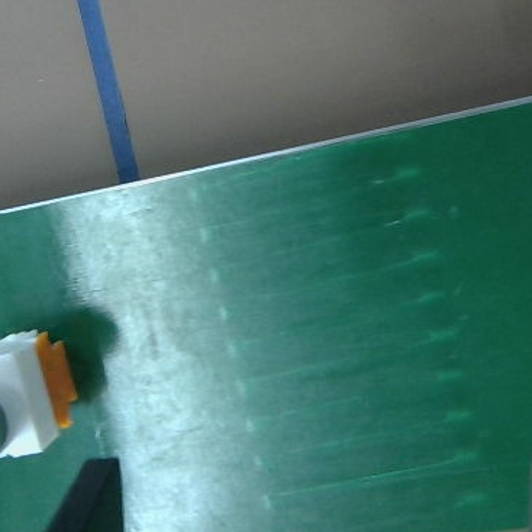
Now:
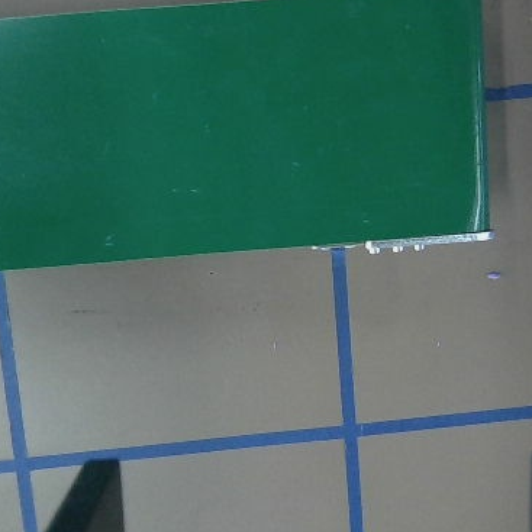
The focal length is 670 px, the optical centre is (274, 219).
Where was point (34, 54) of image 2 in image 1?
[240, 217]
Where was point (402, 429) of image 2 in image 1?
out of view
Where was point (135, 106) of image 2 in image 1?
[411, 282]
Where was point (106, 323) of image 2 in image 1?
out of view
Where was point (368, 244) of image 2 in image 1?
out of view
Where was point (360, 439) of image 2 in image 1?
out of view
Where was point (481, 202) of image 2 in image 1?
out of view
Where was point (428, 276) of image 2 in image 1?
out of view
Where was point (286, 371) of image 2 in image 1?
out of view
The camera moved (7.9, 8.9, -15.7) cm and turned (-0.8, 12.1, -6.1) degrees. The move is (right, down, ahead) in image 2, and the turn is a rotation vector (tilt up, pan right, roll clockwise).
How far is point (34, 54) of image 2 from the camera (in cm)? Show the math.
Match in image 1: (240, 217)
Lens distortion: small
With the camera's turn undone = (240, 217) rotated by (0.8, -12.1, 6.1) degrees = (96, 196)
Shift in y = 196 - 54 = 142 px
Pixels from centre = 196 - 219 = -23 px
Depth = (focal length × move down - pixels from centre × move ahead) / shift = (670 × 8.9 - (-23) × (-15.7)) / 142 = (5963 - 361.1) / 142 = 5601.9 / 142 = 39.4 cm
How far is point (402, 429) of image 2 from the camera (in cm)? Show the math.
Match in image 1: out of view, so can't triangulate
Estimated depth ≈ 50.5 cm
